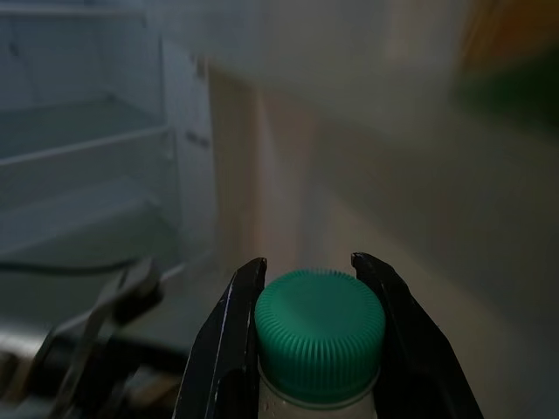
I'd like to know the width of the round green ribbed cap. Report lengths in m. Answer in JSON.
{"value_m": 0.024}
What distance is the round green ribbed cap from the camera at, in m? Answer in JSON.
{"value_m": 0.068}
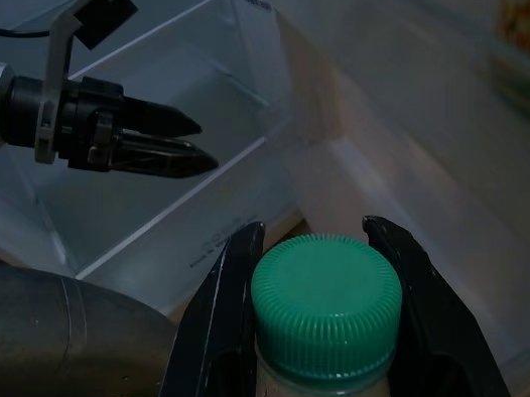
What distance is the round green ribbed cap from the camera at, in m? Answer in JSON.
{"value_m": 0.070}
